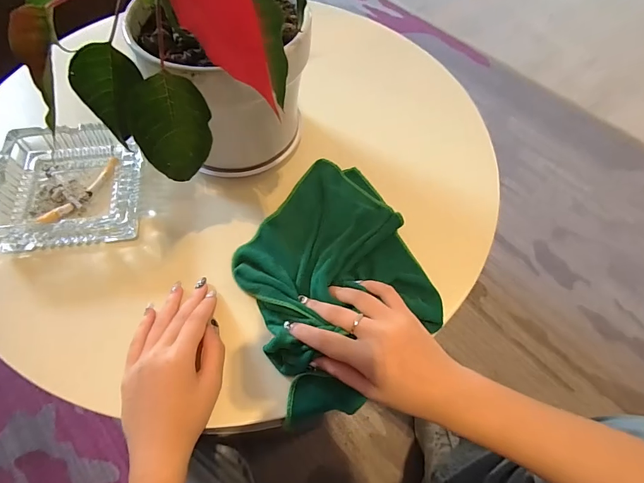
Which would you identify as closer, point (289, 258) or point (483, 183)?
point (289, 258)

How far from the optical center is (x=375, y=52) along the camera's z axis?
581 millimetres

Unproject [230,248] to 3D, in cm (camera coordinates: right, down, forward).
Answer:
(-10.1, 0.7, 39.9)

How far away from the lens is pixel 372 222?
41.6 cm

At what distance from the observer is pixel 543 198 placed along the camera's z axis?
109.8cm

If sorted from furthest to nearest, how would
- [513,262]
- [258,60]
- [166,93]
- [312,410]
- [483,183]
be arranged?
1. [513,262]
2. [483,183]
3. [312,410]
4. [166,93]
5. [258,60]

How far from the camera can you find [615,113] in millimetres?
1301

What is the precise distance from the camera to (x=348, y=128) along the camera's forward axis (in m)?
0.55

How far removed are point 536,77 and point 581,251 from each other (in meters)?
0.79

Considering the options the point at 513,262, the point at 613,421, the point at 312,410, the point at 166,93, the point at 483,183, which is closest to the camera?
the point at 166,93

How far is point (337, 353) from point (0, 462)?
755 millimetres

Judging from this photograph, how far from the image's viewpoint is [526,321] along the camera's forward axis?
0.87 metres

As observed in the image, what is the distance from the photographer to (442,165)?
515 millimetres

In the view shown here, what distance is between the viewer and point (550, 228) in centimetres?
100.9

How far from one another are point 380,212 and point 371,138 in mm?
172

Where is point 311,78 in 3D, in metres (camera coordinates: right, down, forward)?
(-0.018, -0.247, 0.568)

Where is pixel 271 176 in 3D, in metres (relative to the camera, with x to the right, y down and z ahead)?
(-0.064, -0.079, 0.455)

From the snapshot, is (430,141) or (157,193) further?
(430,141)

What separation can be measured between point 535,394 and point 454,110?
611mm

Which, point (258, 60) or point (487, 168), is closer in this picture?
point (258, 60)

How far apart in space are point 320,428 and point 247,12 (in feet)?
2.33

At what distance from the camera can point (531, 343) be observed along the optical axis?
845 millimetres

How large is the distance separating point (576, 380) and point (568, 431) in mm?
641
